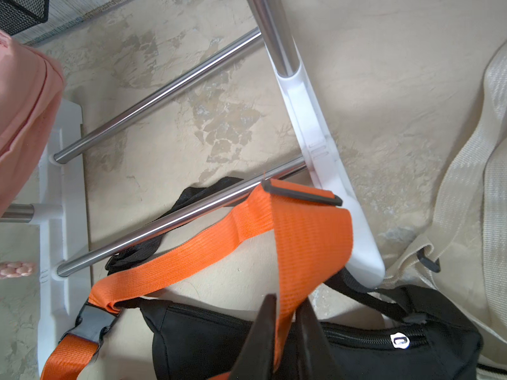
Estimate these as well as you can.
<question>Which way should the strap at pixel column 503, row 307 slide to reach the farther side edge of the photo, right or left?
A) right
B) left</question>
<answer>B) left</answer>
<question>To centre the strap at pixel column 503, row 307 in a zoomed-in view, which direction should the image itself be dragged, right or left?
A) left
B) right</question>
<answer>A) left</answer>
